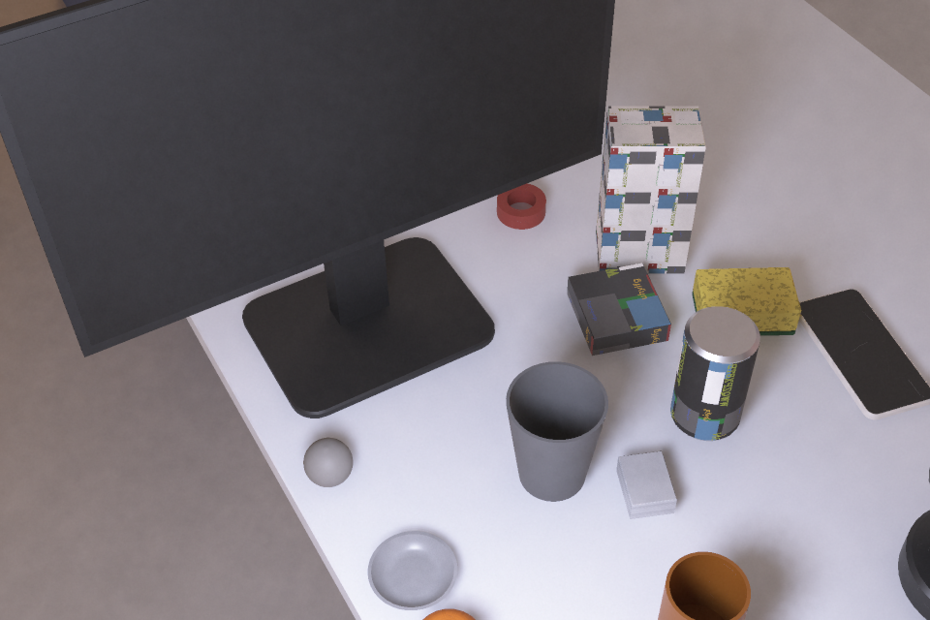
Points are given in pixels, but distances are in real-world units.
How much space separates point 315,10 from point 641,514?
1.690 ft

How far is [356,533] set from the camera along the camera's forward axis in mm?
1110

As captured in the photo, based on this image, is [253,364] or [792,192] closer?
[253,364]

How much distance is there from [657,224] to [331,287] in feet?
1.09

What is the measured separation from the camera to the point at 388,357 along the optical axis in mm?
1232

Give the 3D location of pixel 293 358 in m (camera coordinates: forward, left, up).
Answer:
(1.233, 0.169, -0.048)

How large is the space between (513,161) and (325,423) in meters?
0.31

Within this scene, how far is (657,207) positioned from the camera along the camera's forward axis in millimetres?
1246

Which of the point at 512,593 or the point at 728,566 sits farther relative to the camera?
the point at 512,593

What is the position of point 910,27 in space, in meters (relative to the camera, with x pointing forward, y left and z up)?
(2.621, -0.930, 0.590)

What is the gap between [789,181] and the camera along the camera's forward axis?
140.9cm

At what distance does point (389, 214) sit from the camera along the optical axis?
3.850 ft

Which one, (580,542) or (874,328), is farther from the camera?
(874,328)

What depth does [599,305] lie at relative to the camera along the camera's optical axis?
1.25 m

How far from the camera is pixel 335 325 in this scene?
1261mm

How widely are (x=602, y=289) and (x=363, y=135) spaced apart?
31.5 centimetres

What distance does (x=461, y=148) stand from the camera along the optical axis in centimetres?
116.3
